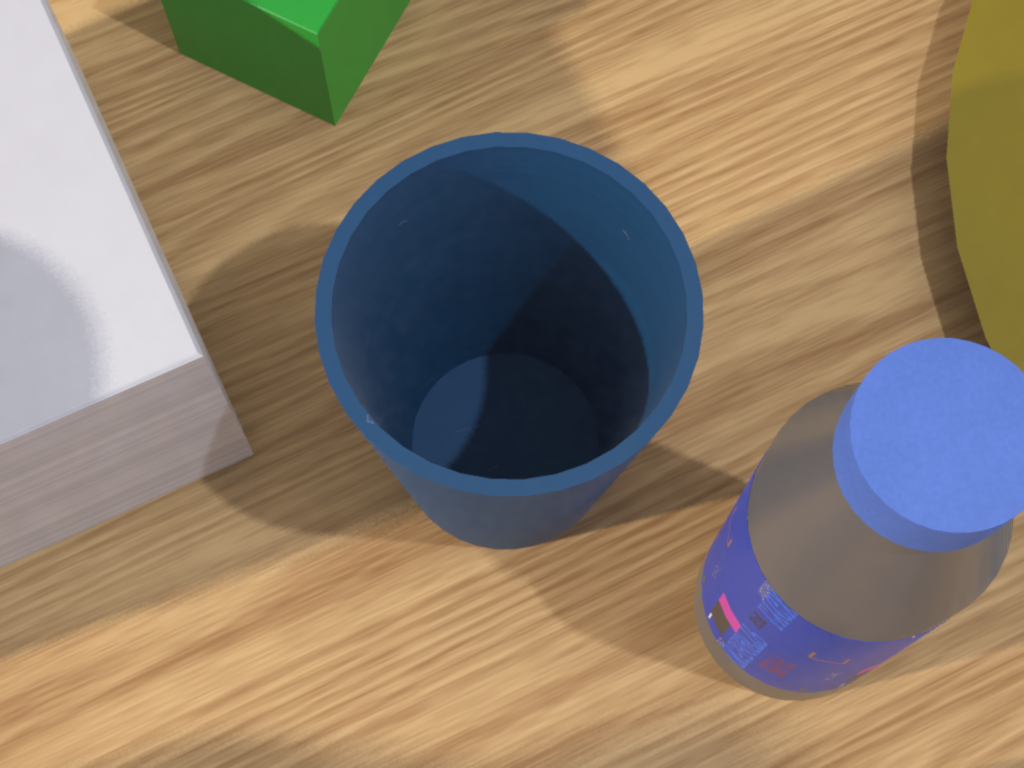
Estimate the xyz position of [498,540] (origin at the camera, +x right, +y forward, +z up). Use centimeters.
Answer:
(-0.3, 35.5, -3.4)

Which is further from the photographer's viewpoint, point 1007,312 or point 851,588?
point 1007,312

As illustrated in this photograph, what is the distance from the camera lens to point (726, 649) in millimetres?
350

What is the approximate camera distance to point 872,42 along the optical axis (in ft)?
1.37

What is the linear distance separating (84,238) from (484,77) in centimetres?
12.9

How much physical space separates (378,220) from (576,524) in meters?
0.10

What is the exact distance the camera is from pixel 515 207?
12.78 inches

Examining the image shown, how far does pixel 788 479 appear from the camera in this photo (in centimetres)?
27.1

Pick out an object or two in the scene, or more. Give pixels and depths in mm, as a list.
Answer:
- bottle (867, 521): 249 mm

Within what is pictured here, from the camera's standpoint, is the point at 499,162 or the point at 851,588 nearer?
the point at 851,588

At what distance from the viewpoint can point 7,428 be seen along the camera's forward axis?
1.009 feet

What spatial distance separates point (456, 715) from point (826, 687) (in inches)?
3.20

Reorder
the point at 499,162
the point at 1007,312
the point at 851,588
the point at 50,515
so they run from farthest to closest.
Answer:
the point at 1007,312, the point at 50,515, the point at 499,162, the point at 851,588

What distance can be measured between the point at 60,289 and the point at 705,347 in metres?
0.15

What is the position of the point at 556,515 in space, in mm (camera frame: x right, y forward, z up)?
(9, 325, -26)

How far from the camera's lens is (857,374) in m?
0.39

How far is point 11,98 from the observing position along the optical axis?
0.33 m

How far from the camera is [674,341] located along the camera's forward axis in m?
0.30
